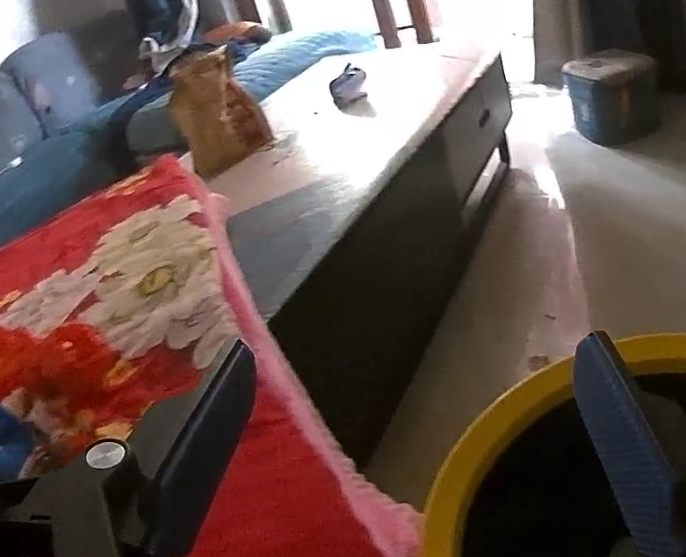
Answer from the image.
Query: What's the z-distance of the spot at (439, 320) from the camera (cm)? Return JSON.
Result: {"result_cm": 118.3}
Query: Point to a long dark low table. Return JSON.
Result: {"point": [374, 220]}
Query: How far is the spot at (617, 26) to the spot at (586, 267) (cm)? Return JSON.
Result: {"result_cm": 101.1}
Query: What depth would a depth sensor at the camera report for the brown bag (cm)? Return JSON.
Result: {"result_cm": 110.8}
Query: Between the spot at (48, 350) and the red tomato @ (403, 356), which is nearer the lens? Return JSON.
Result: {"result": null}
